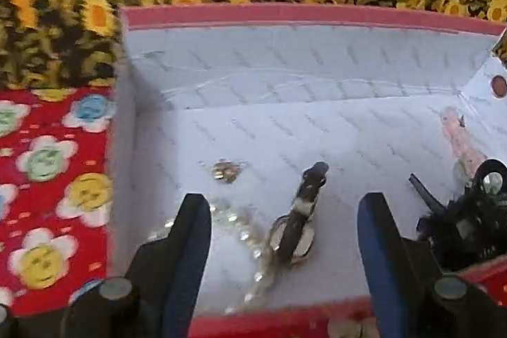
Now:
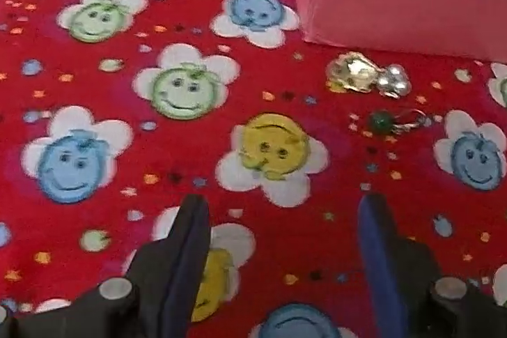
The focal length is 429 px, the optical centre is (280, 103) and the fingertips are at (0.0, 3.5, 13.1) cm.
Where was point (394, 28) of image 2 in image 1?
[220, 313]
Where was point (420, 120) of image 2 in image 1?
out of view
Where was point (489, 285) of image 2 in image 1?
out of view
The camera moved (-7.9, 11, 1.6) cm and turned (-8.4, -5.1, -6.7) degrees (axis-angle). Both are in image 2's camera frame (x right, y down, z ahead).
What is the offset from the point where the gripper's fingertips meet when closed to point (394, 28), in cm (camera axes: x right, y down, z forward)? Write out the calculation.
Match in image 1: (220, 313)
Lens distortion: too large to triangulate
Depth by eye ≈ 18.3 cm
Right of the camera ≈ 5.0 cm
Down from the camera ≈ -3.3 cm
From the fingertips = (right, down, depth) - fingertips = (5.0, -3.3, 18.3) - (0.0, 3.5, 13.1) = (5.0, -6.8, 5.2) cm
Between the fingers? no
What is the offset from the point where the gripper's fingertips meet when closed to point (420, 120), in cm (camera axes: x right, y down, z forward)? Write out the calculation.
Match in image 1: out of view, so can't triangulate
Depth by eye ≈ 17.7 cm
Right of the camera ≈ 6.0 cm
Down from the camera ≈ 0.7 cm
From the fingertips = (right, down, depth) - fingertips = (6.0, 0.7, 17.7) - (0.0, 3.5, 13.1) = (6.0, -2.8, 4.6) cm
Between the fingers? no
